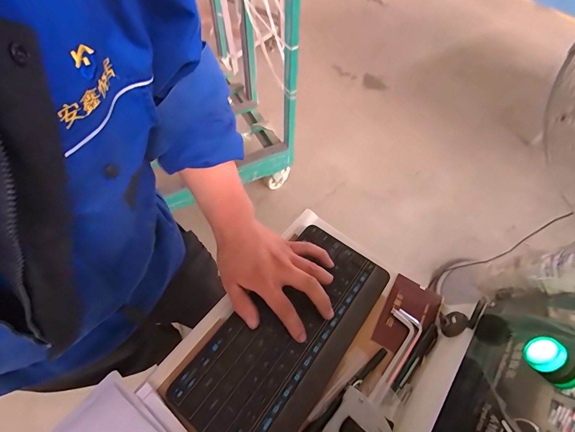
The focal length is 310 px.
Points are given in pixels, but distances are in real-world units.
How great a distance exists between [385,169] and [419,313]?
1797 millimetres

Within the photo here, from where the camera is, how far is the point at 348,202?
164.6 cm

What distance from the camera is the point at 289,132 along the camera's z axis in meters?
1.347

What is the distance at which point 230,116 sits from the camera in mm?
393

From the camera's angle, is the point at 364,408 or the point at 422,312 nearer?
the point at 364,408

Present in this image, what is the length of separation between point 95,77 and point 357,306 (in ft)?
1.200

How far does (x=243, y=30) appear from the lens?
1.278m

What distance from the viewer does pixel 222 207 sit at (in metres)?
0.386

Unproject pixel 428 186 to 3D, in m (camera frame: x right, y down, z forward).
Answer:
(0.812, -0.168, 1.776)

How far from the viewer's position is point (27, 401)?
3.564 feet

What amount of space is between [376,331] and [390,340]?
19mm

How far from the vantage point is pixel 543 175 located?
5.219 feet

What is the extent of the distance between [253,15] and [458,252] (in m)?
1.375

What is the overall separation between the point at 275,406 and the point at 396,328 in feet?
0.589

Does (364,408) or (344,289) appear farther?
(344,289)

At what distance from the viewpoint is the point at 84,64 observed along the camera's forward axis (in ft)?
0.702

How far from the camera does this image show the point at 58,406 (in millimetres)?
1105

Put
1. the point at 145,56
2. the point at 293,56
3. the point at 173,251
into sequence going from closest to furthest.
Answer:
the point at 145,56
the point at 173,251
the point at 293,56

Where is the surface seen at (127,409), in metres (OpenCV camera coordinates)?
(-0.173, 0.210, 0.334)

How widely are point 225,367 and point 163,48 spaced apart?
0.330 metres

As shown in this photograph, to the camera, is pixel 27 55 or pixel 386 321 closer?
pixel 27 55

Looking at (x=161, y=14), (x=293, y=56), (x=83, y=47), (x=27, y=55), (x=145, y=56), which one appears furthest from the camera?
(x=293, y=56)

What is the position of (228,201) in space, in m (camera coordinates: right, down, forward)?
(-0.075, -0.018, 0.387)
